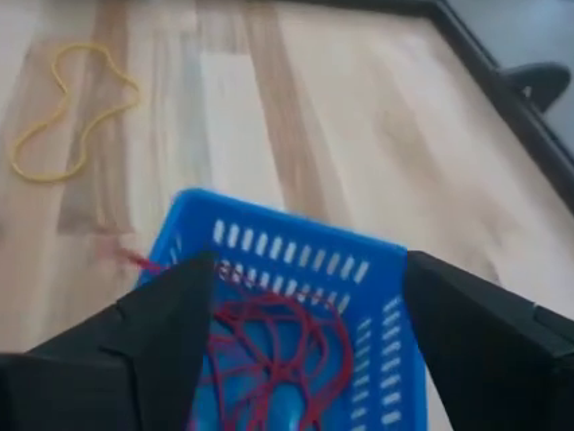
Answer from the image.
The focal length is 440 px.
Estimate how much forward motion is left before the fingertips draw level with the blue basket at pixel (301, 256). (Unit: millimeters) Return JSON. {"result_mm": 89}
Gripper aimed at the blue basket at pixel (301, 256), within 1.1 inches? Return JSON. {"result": false}
